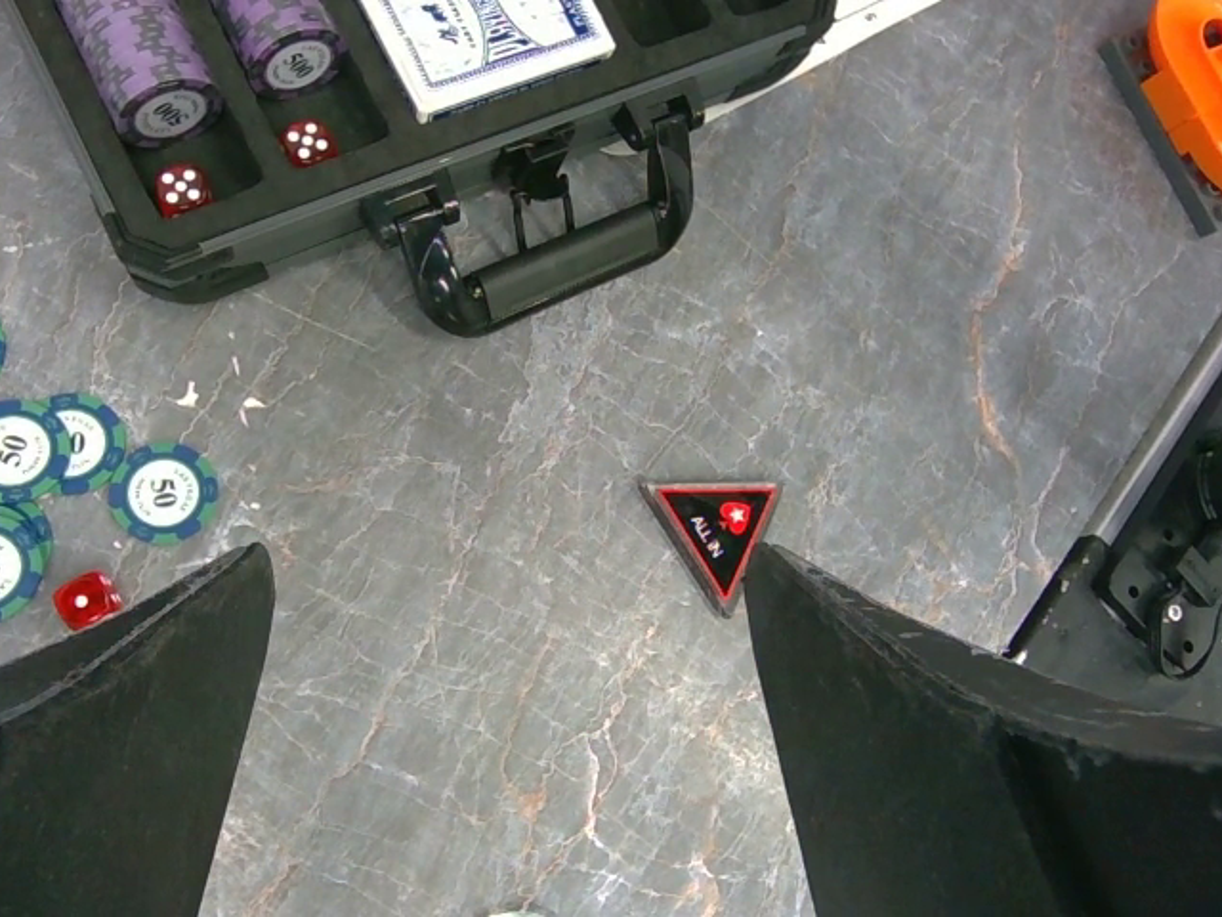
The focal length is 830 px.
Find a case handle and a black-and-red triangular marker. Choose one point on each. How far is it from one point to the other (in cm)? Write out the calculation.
Case handle: pixel (474, 304), depth: about 34.5 cm
Black-and-red triangular marker: pixel (711, 514), depth: about 36.9 cm
Offset across the image: about 13.7 cm
Depth offset = 36.9 - 34.5 = 2.4 cm
Straight-line distance = sqrt(offset across the image^2 + depth offset^2) = sqrt(13.7^2 + 2.4^2) = 13.9 cm
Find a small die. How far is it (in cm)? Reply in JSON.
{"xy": [306, 138], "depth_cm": 31.4}
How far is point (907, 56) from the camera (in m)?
0.451
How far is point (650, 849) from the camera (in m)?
0.344
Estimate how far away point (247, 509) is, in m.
0.332
